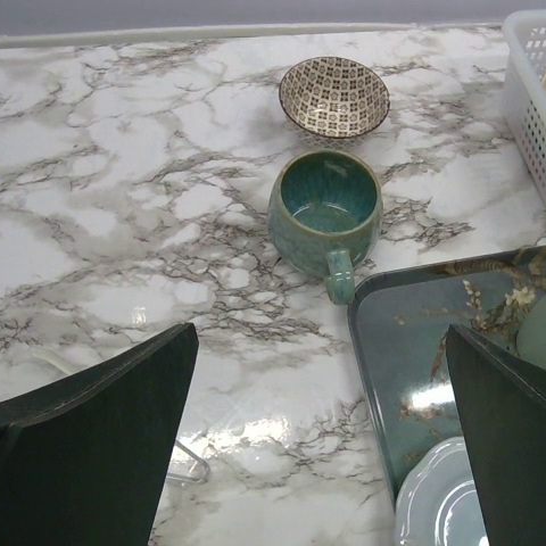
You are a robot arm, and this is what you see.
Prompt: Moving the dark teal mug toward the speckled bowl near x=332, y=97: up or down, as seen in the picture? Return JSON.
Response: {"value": "up"}

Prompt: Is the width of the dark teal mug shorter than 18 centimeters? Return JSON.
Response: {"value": true}

